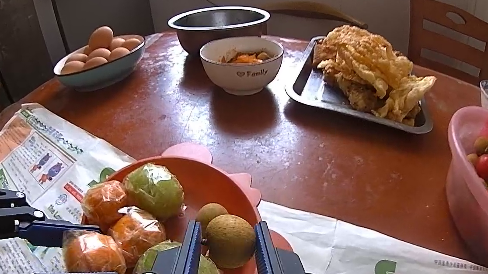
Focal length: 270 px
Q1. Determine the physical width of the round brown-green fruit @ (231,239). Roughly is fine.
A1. 2 cm, roughly.

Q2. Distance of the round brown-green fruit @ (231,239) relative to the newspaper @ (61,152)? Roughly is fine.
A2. I'd say 29 cm.

